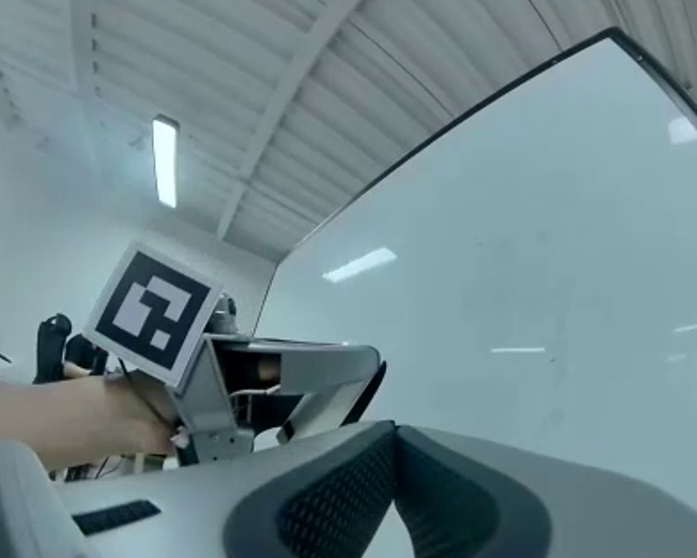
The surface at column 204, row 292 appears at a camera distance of 16 cm.
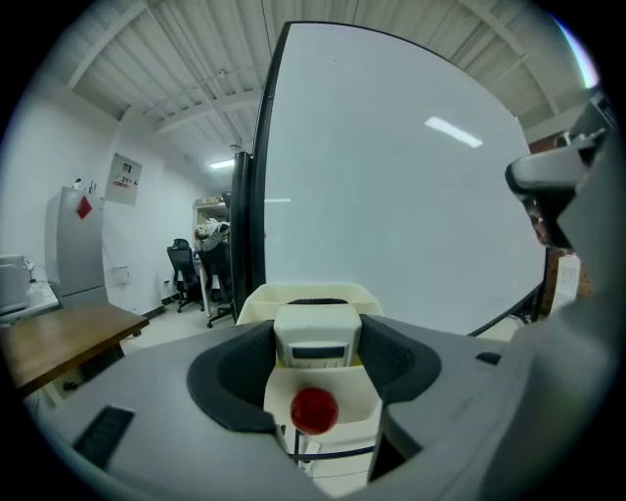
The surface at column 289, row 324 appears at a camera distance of 8 cm.
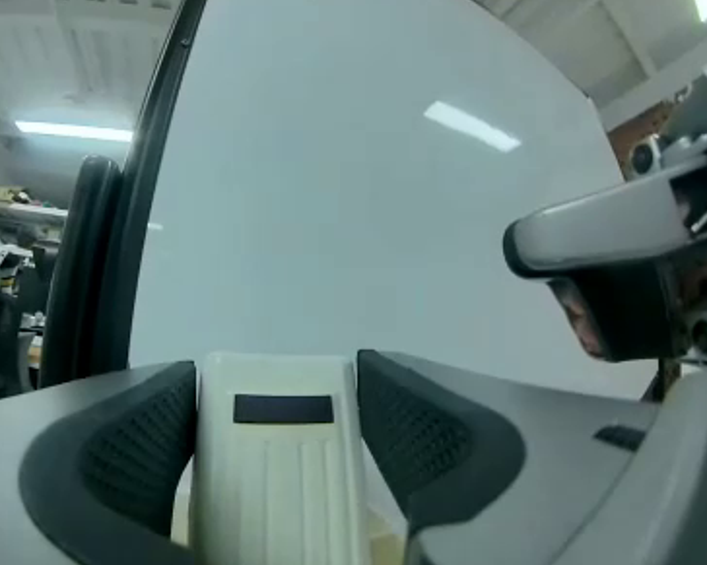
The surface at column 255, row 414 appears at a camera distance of 8 cm.
